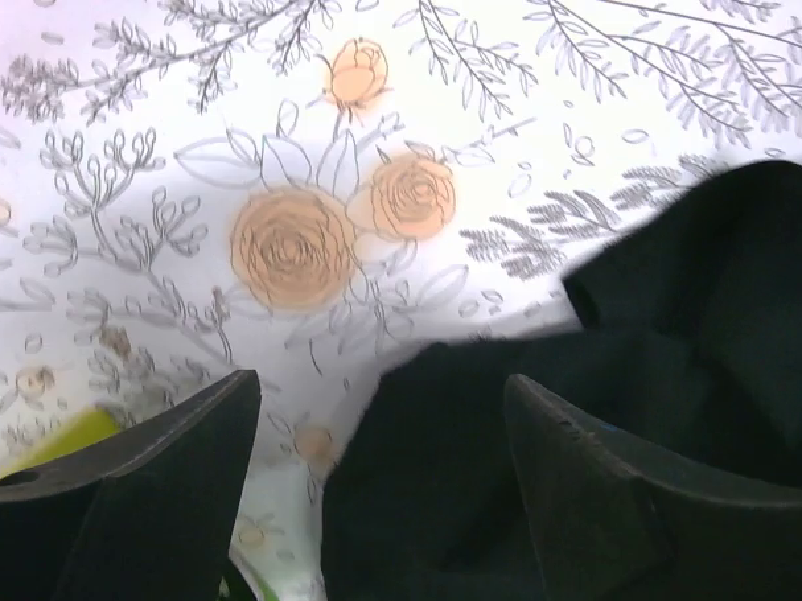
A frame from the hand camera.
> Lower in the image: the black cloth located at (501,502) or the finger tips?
In the image, the black cloth located at (501,502) appears lower than the finger tips.
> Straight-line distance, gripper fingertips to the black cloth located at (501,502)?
The fingertips are 5.9 centimeters from the black cloth located at (501,502).
